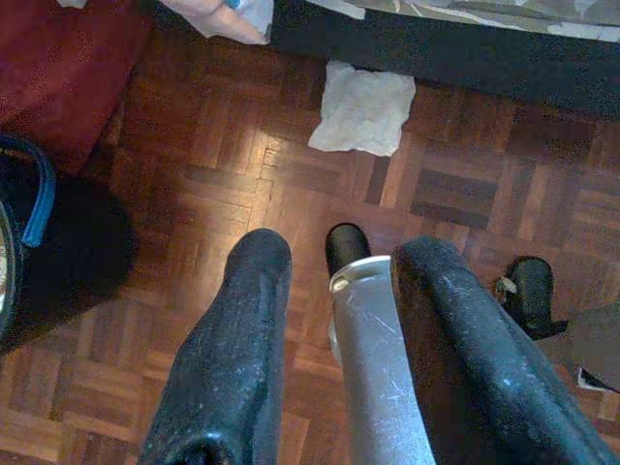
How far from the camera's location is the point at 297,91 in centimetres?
65.1

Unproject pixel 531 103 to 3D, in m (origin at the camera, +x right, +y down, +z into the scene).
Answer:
(0.350, -0.209, 0.619)

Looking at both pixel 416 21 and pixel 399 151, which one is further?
pixel 399 151

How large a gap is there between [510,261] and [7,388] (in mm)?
961

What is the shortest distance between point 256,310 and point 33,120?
60.1cm

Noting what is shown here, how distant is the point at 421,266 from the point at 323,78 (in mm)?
619

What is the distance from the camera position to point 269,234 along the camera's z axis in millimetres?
96

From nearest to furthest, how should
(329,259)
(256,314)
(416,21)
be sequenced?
(256,314) < (416,21) < (329,259)

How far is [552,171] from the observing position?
629 mm

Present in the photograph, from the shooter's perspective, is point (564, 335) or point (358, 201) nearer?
point (564, 335)

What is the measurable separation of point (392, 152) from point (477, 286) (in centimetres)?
59.8

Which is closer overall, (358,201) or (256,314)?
(256,314)

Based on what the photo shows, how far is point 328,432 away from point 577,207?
1.871ft

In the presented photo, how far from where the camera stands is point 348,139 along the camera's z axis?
0.647 m

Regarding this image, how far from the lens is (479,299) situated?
6.8cm

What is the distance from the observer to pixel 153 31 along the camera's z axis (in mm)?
657

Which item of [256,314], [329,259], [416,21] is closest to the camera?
[256,314]

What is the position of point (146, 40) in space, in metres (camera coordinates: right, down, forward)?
(-0.284, -0.330, 0.658)

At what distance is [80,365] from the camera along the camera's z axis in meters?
0.727

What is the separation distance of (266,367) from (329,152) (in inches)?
24.31

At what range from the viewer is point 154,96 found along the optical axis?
2.211ft

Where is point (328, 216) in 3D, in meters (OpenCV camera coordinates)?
(0.026, -0.028, 0.662)

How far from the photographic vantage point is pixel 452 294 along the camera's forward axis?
70mm
